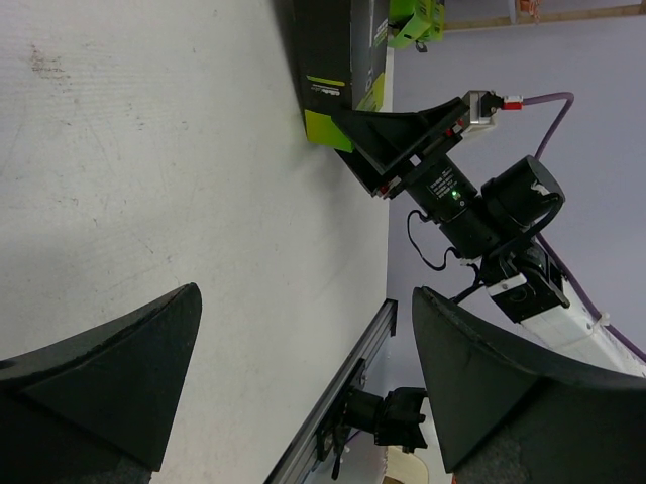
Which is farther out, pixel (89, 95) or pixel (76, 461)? pixel (89, 95)
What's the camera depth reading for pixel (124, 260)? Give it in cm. 24.9
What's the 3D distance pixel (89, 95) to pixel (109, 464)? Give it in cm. 20.0
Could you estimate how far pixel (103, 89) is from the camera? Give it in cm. 22.1
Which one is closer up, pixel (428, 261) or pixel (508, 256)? pixel (508, 256)
